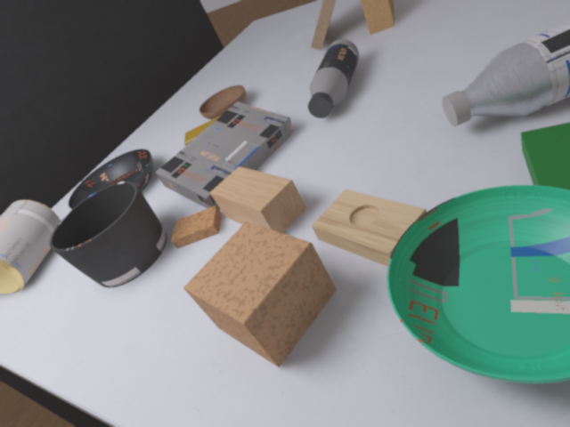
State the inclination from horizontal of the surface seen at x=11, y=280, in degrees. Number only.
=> 90
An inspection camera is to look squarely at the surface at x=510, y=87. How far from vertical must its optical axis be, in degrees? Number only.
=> 66
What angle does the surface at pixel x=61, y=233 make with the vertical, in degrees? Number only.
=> 2
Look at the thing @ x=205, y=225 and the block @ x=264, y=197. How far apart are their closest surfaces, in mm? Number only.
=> 7
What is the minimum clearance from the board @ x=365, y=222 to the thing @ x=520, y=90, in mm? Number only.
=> 103
